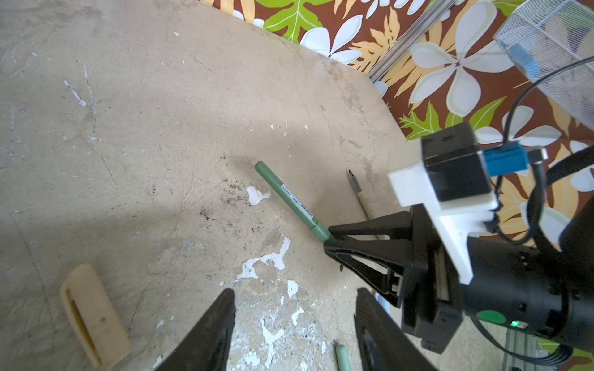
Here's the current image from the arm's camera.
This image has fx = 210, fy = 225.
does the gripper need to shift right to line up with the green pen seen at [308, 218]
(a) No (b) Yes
b
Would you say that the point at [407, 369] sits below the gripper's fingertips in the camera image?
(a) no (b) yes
b
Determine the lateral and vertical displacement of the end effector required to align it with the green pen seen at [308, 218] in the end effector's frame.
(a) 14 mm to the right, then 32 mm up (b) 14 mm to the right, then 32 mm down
b
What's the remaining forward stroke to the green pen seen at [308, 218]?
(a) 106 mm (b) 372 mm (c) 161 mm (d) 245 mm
a
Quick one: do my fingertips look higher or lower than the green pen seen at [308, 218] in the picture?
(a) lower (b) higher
a
